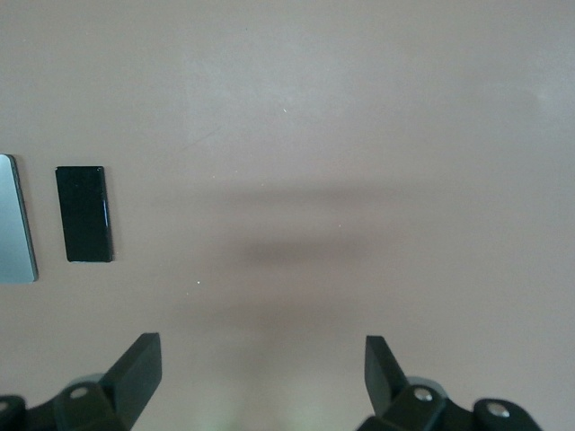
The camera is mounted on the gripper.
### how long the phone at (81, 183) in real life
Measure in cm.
15.7 cm

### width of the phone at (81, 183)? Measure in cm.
7.7 cm

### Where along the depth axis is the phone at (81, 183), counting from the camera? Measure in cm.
54.1 cm

